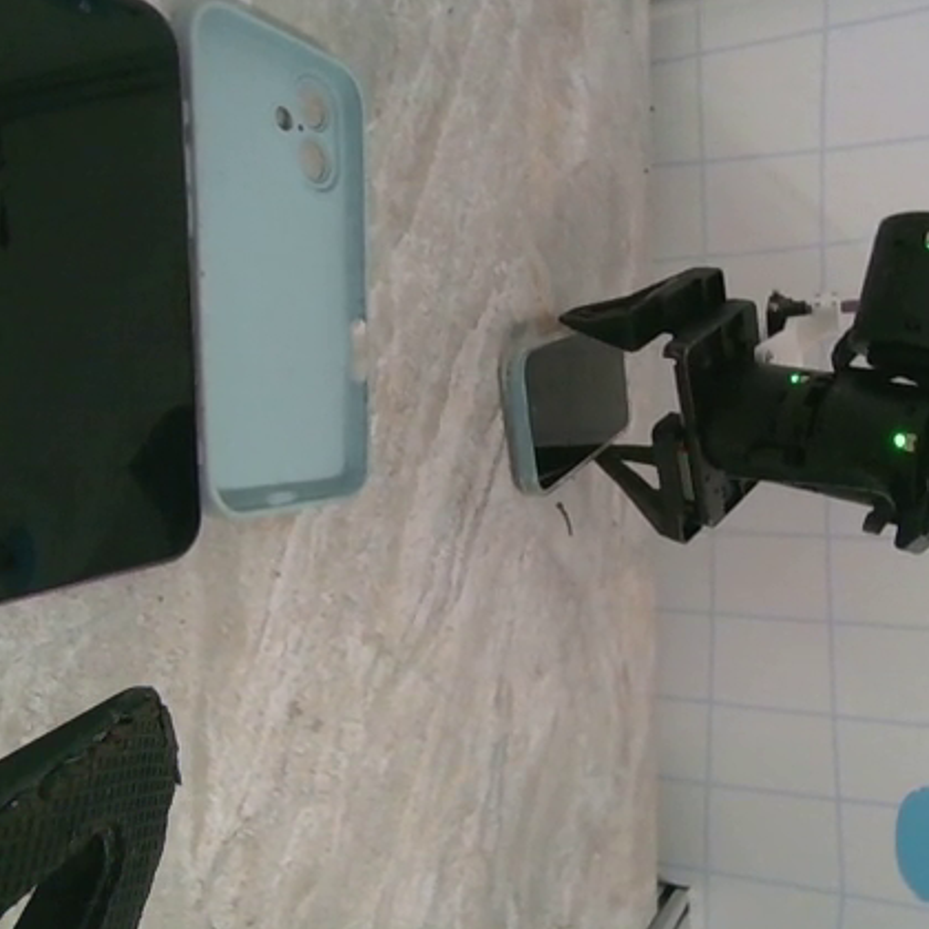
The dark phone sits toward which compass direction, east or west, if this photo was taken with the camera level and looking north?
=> west
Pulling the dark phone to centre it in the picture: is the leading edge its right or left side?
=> right
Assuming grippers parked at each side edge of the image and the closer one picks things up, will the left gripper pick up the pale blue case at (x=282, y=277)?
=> yes
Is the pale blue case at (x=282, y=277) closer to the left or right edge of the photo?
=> left
